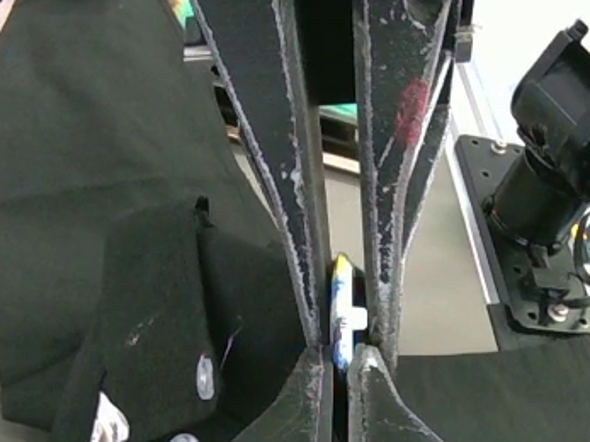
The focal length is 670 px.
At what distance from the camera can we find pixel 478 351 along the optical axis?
16.28 inches

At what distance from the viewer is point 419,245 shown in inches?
18.47

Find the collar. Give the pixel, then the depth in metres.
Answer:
(152,328), 0.197 metres

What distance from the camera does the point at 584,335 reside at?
0.439 meters

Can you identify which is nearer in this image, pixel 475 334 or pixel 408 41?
pixel 408 41

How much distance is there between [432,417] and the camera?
365 millimetres

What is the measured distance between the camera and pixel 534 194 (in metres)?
0.454

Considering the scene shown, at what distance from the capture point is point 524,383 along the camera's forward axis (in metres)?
0.399

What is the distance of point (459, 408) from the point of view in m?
0.374

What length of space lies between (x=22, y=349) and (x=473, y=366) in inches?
10.04

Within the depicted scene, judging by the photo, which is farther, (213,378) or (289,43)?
(213,378)

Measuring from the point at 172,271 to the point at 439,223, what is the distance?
324 mm

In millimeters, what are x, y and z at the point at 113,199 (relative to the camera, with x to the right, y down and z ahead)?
(-109, -12, 412)

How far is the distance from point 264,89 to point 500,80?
58.7cm

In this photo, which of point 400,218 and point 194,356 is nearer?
point 400,218

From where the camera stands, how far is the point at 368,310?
146mm

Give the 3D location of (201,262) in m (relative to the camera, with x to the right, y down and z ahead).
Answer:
(-0.028, 0.013, 0.202)

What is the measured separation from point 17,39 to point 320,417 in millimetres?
468
